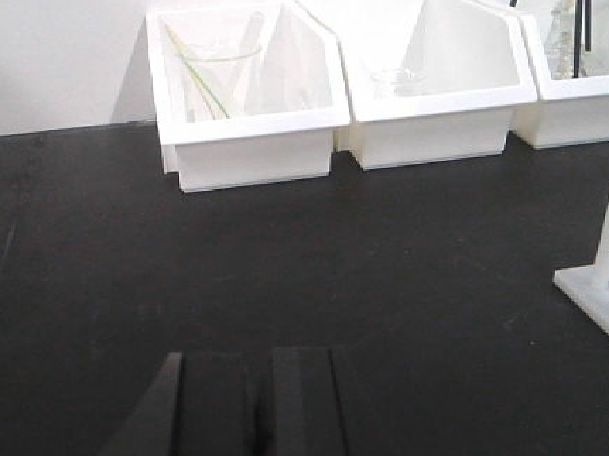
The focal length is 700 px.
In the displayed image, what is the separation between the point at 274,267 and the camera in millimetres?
483

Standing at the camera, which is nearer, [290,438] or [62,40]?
[290,438]

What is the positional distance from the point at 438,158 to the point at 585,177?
0.119 metres

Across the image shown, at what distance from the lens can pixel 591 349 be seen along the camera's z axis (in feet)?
1.306

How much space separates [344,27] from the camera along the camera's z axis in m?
0.769

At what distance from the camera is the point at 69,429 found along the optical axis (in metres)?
0.349

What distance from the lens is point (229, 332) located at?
41.8 centimetres

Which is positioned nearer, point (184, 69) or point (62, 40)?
point (184, 69)

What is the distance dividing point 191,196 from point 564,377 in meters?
0.329

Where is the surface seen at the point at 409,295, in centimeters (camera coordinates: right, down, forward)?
(6.6, 4.3, 44.8)

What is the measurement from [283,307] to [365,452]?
0.352 m

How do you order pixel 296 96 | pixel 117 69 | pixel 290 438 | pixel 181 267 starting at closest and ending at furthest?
pixel 290 438 < pixel 181 267 < pixel 296 96 < pixel 117 69

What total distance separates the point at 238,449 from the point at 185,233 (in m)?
0.448

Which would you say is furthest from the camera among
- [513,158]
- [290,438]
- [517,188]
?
[513,158]

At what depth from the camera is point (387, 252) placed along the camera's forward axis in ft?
1.634

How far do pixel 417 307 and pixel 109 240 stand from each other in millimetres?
239

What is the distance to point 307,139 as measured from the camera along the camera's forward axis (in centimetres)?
58.9

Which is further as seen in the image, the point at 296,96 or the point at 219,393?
the point at 296,96

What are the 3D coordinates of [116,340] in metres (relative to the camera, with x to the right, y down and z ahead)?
(-0.113, 0.068, 0.413)

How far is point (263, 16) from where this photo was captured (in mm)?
741

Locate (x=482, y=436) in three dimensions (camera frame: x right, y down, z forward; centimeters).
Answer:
(8.4, 10.0, 34.2)

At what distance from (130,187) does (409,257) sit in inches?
10.32

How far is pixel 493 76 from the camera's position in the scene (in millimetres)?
639
